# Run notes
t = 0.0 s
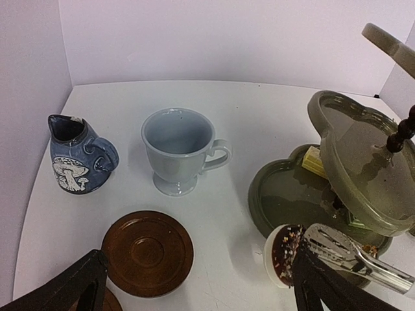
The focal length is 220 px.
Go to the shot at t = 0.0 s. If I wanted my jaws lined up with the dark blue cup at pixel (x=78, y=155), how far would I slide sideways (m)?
0.156 m left
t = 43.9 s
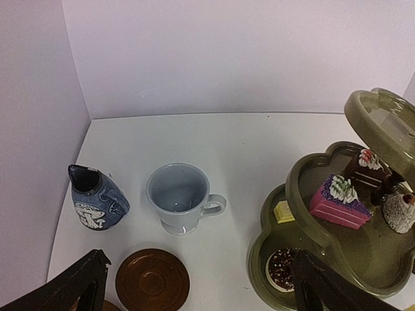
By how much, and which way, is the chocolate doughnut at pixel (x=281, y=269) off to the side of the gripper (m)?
0.113 m right
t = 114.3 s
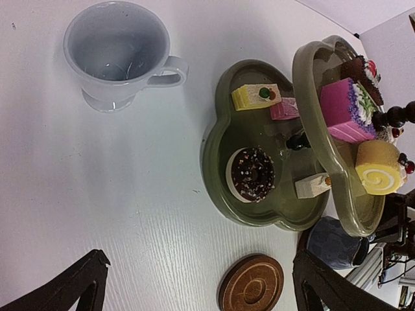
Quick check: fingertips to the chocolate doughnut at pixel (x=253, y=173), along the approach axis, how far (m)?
0.160 m
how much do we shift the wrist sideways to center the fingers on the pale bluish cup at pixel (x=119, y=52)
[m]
0.083 m left
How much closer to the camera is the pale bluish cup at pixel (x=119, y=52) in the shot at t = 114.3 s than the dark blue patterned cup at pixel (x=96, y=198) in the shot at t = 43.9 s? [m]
0.101 m
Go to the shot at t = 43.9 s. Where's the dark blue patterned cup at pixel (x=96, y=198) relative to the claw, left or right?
left
